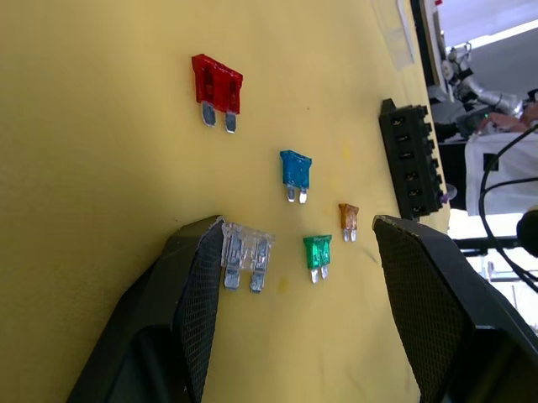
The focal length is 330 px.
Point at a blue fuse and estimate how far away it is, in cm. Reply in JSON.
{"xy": [295, 170], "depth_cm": 13.6}
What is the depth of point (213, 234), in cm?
8.0
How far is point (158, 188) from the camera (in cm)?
8.3
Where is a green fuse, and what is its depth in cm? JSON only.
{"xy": [317, 249], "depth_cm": 14.0}
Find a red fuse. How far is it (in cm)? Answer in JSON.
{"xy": [217, 86], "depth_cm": 10.2}
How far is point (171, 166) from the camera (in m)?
0.09
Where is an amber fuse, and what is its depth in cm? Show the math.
Location: (348, 218)
Opposite edges: (348, 204), (348, 241)
Size in the image = 241 − 204 = 37 px
Actual size ≈ 2.0 cm
Distance = focal length × actual size ÷ size in the image = 330 × 2.0 ÷ 37 = 17.8 cm
